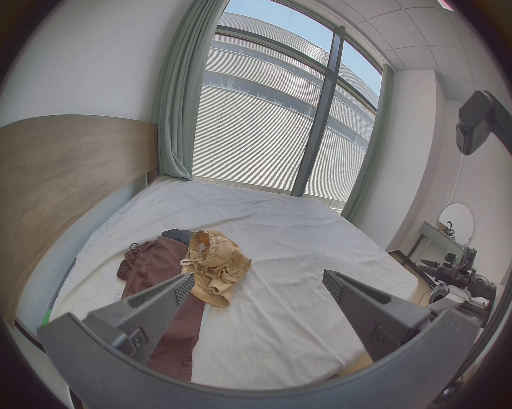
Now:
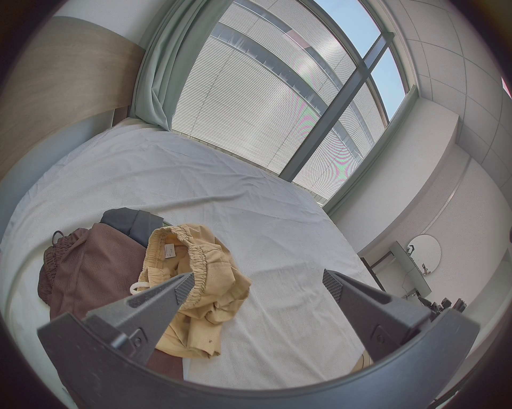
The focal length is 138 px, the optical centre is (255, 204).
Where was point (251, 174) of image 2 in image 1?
[261, 198]
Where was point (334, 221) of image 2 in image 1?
[357, 221]
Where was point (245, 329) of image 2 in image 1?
[250, 294]
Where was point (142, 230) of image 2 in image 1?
[186, 238]
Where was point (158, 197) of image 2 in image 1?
[193, 223]
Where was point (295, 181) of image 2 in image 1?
[307, 193]
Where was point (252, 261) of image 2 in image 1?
[258, 254]
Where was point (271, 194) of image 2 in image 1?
[279, 209]
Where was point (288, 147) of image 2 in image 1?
[290, 167]
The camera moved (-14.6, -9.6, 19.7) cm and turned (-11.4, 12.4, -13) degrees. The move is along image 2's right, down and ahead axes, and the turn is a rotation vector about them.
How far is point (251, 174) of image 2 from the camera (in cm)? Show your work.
Match in image 1: (261, 198)
Lens distortion: small
Corrected for the turn = (261, 198) rotated by (11.4, -12.4, 13) degrees = (235, 168)
Shift in x = 235 − 251 = -16 px
Pixels from centre = 235 − 255 = -20 px
Depth = (focal length × move right − pixels from centre × move ahead) / shift = (138 × (-14.6) − (-20) × 19.7) / (-16) = (-2014.8 − (-394)) / (-16) = -1620.8 / (-16) = 101.3 cm
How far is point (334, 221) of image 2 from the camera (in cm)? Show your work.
Match in image 1: (357, 221)
Lens distortion: too large to triangulate
Depth ≈ 200.6 cm
